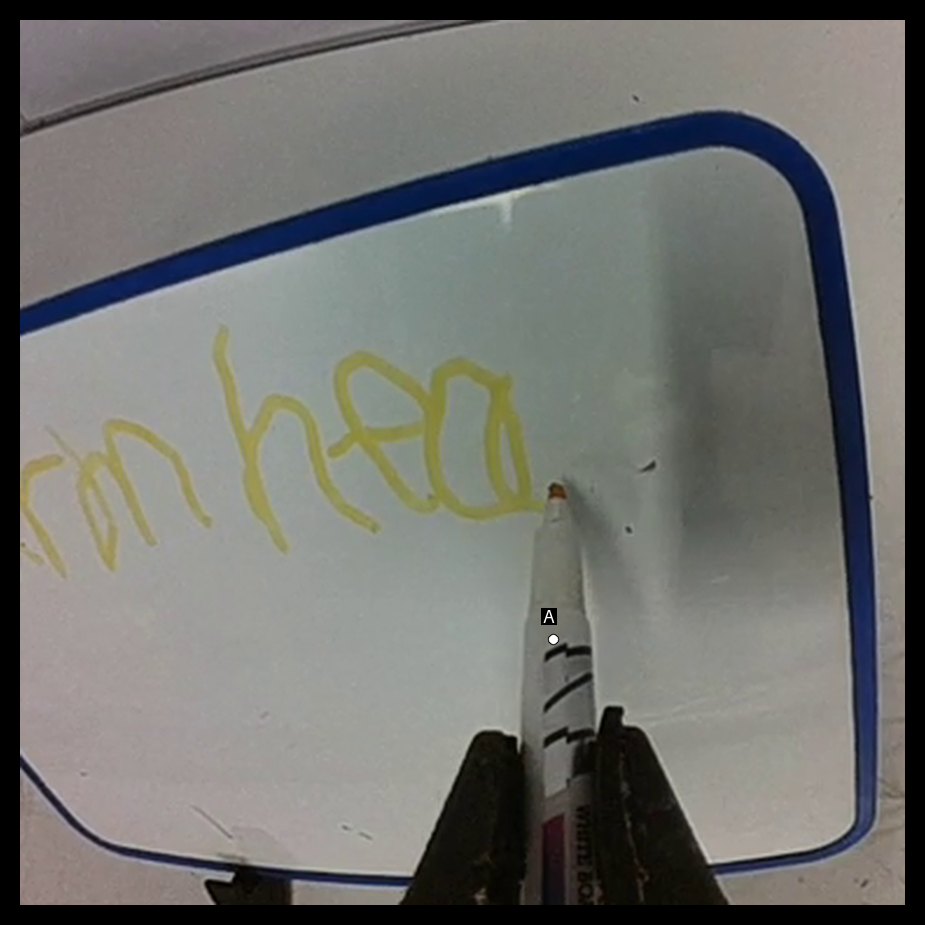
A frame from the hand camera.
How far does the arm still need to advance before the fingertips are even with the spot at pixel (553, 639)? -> 1.7 centimeters.
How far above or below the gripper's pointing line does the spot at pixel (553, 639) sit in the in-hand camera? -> 0.5 centimeters up.
